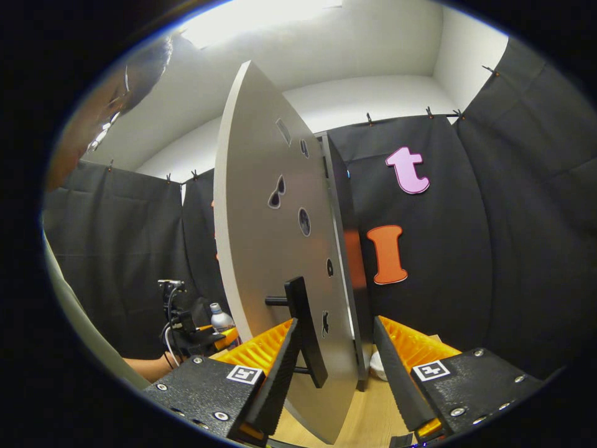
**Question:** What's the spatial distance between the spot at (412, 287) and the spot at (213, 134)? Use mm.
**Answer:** It comes to 1998 millimetres.

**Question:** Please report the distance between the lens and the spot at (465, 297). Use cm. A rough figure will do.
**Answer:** Its depth is about 56 centimetres.

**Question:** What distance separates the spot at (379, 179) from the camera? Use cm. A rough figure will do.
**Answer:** Estimated at 76 centimetres.

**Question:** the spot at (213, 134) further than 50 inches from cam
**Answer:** yes

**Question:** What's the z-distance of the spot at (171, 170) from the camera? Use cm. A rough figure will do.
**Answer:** 173 centimetres or so.

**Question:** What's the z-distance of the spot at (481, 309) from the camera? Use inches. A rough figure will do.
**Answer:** 20 inches or so.

